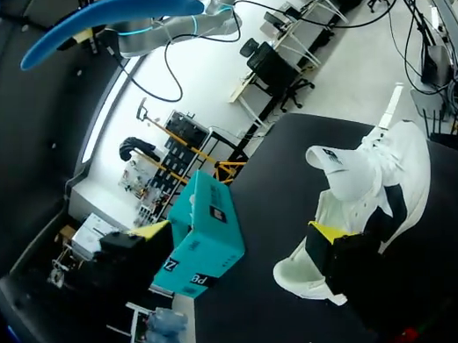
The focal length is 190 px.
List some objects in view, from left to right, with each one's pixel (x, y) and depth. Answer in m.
- teal box: [207, 239]; 0.399 m
- orange pallet jack: [225, 172]; 2.794 m
- black computer monitor: [279, 24]; 2.486 m
- black office chair: [281, 79]; 2.344 m

